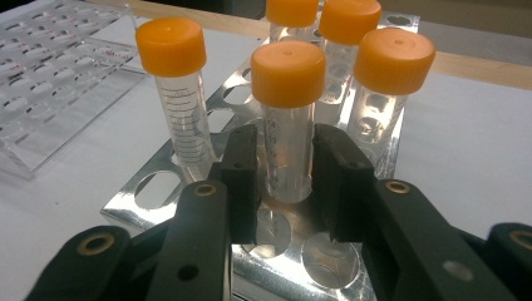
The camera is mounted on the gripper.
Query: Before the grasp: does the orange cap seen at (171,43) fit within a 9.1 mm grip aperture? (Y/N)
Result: N
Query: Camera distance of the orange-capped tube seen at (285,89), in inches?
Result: The camera is 2.6 in from the orange-capped tube seen at (285,89).
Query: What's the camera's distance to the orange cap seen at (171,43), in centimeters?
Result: Maybe 8.0 cm.
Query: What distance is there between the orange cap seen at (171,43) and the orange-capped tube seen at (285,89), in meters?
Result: Estimated: 0.040 m.
